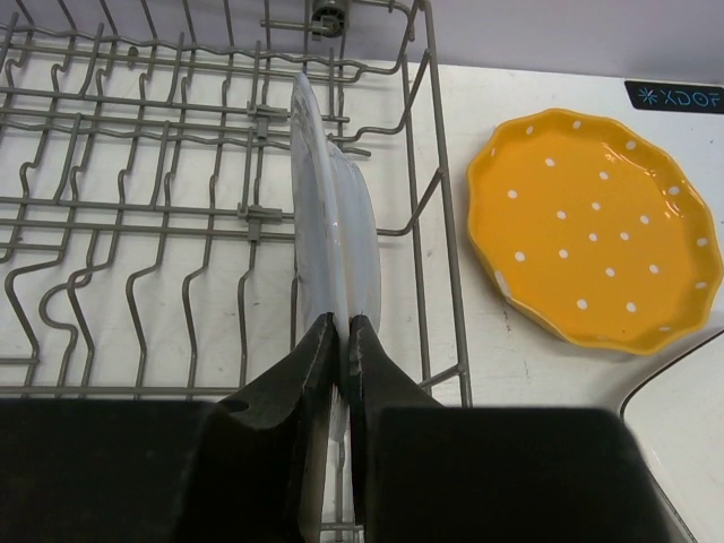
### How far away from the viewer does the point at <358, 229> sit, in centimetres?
16.6 cm, roughly.

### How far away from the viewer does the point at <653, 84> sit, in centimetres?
The point at <653, 84> sits about 41.4 cm away.

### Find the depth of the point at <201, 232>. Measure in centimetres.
Somewhere near 28.9 cm.

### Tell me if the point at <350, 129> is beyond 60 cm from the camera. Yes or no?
no

